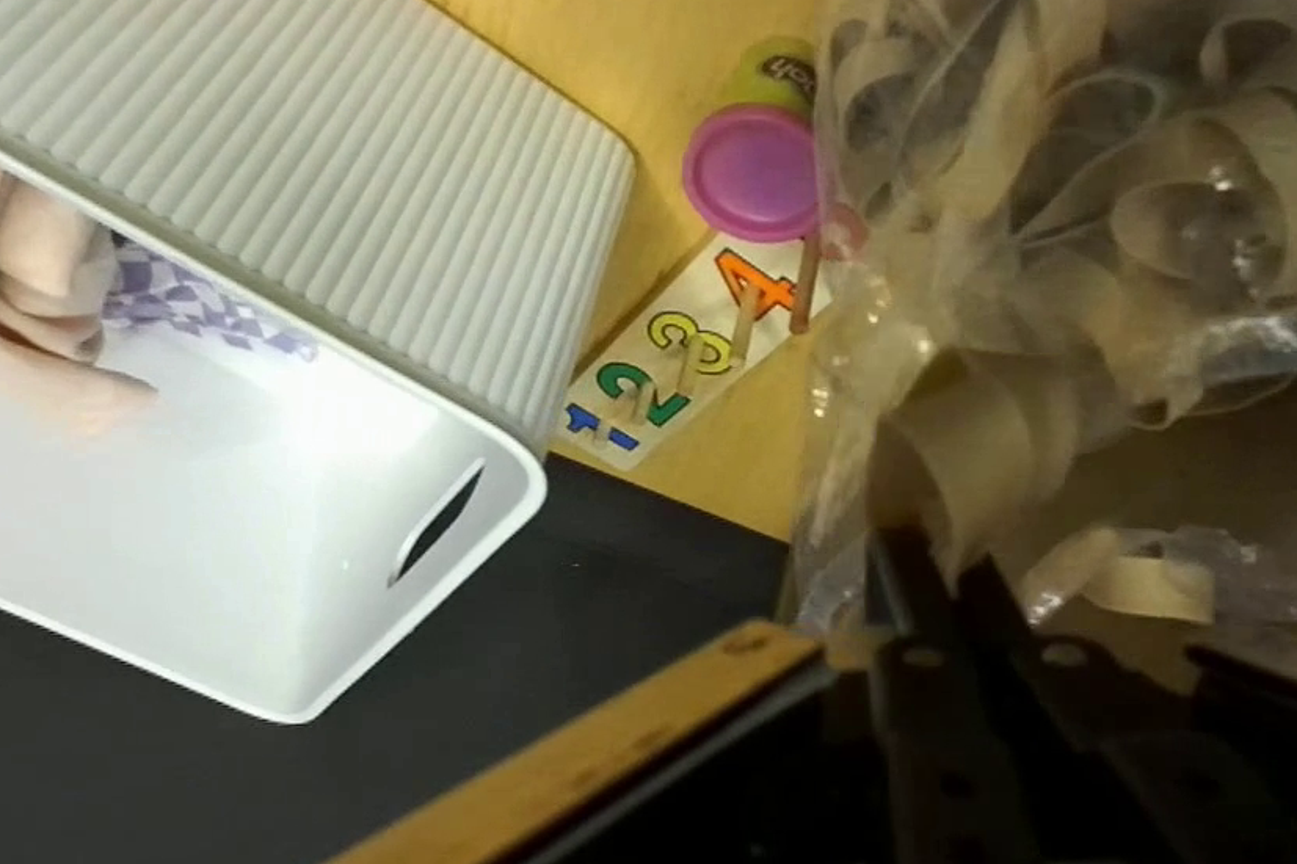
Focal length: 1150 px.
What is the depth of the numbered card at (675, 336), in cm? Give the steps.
Real span: about 5.3 cm
Edges: (645, 306), (727, 388)
Apparent span = sqrt((727 - 645)^2 + (388 - 306)^2) = 116 px
Depth = focal length * real span / apparent span = 1150 * 5.3 / 116 = 52.5 cm
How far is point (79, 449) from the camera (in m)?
0.537
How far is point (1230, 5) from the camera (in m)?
0.213
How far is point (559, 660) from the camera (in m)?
0.613
